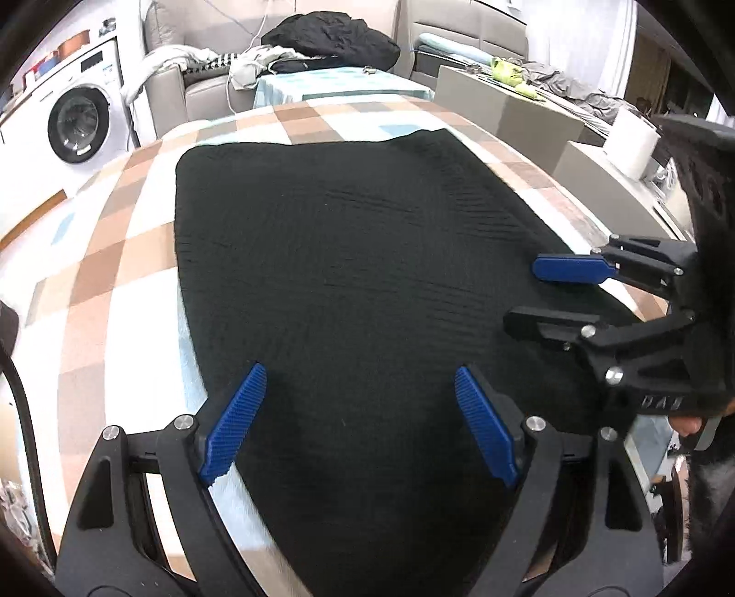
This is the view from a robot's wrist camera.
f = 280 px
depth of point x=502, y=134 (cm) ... 67.0
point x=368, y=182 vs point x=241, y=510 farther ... point x=368, y=182
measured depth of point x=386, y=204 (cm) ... 21.0
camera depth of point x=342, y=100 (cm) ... 45.0
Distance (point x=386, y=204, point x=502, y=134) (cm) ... 73.5
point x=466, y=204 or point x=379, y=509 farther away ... point x=466, y=204
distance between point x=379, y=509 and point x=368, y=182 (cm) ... 22.6
